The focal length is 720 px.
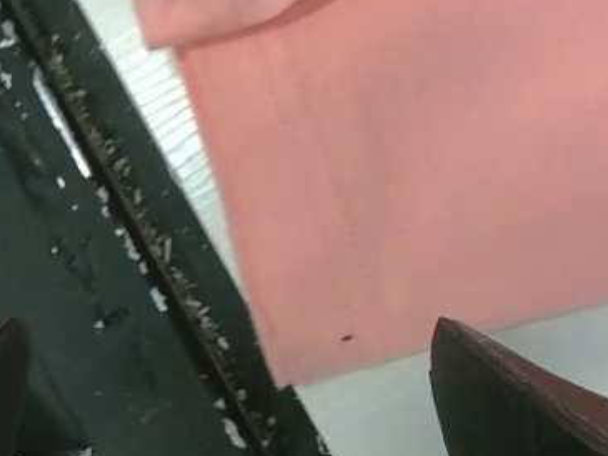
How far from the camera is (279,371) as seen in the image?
0.190 m

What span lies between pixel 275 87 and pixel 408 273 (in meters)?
0.060

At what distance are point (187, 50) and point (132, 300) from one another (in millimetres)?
69

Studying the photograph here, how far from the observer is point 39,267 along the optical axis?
0.193 metres

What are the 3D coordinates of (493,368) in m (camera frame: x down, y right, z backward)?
(0.022, 0.030, -0.117)

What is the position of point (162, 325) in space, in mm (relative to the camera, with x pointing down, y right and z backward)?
(27, -39, -192)

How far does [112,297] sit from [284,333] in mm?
48

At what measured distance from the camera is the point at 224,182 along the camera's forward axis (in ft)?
0.634

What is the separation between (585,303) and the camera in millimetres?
188

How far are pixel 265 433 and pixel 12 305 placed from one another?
7.8cm

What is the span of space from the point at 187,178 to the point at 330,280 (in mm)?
47

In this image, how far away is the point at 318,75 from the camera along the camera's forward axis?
0.630 ft

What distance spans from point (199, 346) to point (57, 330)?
4.0 cm

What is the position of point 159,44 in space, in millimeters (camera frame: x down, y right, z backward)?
(-47, -37, -184)

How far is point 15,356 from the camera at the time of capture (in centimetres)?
13.5

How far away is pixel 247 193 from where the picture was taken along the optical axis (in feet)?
0.632

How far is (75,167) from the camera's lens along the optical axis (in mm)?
194

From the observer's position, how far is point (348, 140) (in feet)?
0.629
